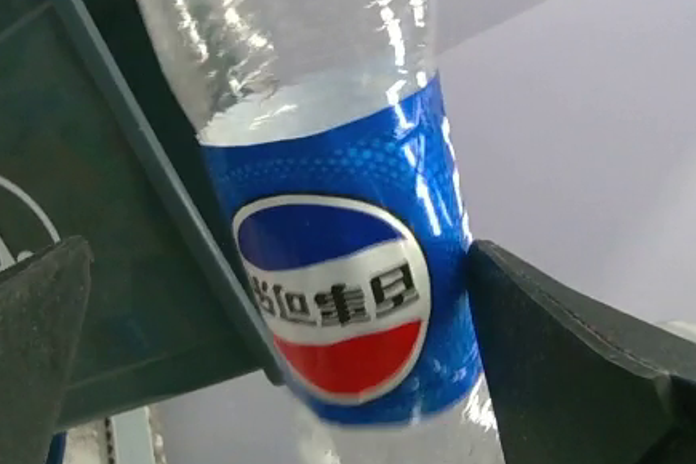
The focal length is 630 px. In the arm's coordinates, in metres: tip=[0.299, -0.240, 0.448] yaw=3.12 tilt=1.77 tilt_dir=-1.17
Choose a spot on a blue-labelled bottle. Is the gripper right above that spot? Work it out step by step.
Blue-labelled bottle: at (343, 192)
Going straight down, the gripper lands at: (276, 255)
Offset right in the image ~ -0.011 m, after correcting for the viewing angle (in raw pixels, the point is right of the landing spot)
Offset up in the image ~ -0.008 m, after correcting for the viewing angle (in raw pixels, the point is above the landing spot)
Image right, in the arm's axes = (cos(yaw), sin(yaw)) = (cos(3.12), sin(3.12)) = (-1.000, 0.022)
Image up, in the arm's axes = (-sin(yaw), cos(yaw)) = (-0.022, -1.000)
Move = offset right * image right + offset up * image up = -0.011 * (-1.000, 0.022) + (-0.008) * (-0.022, -1.000) = (0.011, 0.008) m
Goal = tip + move = (0.299, -0.240) + (0.011, 0.008) = (0.310, -0.232) m
Length of the move = sqrt(0.011**2 + 0.008**2) = 0.014 m
Lined up (within 0.02 m)? 0.014 < 0.02, so yes
